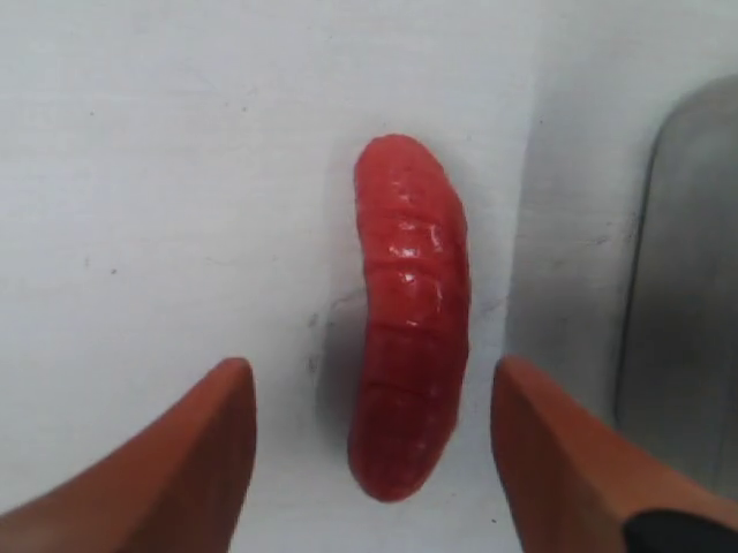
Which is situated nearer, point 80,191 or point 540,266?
point 80,191

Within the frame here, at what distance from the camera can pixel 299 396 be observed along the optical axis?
15.9cm

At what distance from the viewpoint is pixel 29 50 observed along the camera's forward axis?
131 millimetres

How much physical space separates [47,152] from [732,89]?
18.2 cm

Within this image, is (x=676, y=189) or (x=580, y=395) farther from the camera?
(x=580, y=395)

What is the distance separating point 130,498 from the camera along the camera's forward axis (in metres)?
0.07

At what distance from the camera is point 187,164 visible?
0.14 metres

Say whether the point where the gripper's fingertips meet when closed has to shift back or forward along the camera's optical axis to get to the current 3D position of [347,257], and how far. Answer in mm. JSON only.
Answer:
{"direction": "forward", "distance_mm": 36}

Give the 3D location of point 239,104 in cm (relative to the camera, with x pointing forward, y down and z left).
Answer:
(14.2, -3.7, 3.2)

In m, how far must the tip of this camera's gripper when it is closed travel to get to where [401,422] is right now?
0.02

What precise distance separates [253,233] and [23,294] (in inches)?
2.22

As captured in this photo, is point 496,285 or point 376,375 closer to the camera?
point 376,375

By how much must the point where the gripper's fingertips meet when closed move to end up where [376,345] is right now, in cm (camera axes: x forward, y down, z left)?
(1.4, -1.0, -0.1)

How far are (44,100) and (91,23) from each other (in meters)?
0.02

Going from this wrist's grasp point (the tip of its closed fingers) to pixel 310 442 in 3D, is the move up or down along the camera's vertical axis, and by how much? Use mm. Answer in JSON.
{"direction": "down", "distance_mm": 23}

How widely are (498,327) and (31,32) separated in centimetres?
14.2

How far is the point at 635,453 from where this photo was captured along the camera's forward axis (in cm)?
8.1

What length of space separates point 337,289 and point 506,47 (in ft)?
0.26

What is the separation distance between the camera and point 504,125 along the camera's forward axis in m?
0.16

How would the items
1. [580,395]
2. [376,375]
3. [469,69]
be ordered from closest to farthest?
[376,375], [469,69], [580,395]

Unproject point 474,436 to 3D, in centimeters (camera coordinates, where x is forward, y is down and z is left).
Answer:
(17.4, 5.6, -3.3)

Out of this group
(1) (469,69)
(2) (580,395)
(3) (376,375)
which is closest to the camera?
(3) (376,375)

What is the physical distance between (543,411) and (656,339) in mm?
88

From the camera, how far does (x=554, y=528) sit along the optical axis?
0.09 metres

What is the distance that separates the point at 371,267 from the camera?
134 mm

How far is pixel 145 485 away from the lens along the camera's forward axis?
0.07m

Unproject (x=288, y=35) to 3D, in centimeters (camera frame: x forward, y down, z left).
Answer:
(14.2, -5.4, 1.9)
